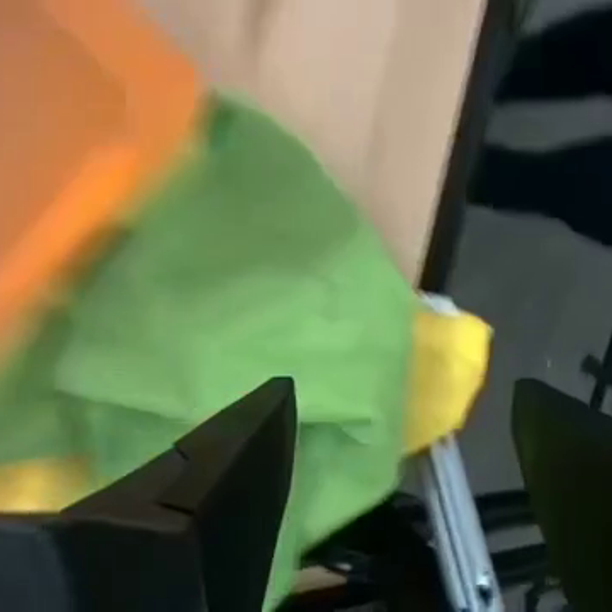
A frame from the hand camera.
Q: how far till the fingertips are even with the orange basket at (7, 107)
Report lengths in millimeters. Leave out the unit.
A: 126
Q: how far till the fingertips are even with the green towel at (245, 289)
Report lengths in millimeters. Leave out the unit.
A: 120
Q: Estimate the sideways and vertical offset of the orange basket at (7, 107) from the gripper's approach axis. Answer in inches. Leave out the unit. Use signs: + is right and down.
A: [-5.7, -2.3]
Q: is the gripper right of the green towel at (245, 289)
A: yes
